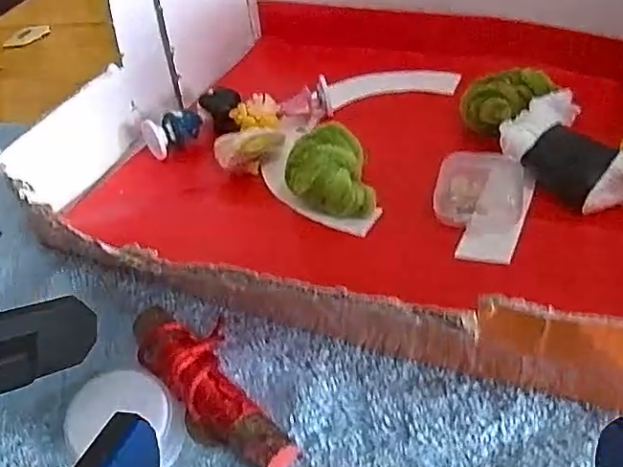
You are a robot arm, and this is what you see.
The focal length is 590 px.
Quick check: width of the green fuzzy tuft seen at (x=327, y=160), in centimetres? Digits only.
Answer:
3.0
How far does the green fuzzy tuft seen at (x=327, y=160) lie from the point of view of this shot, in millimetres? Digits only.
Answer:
223
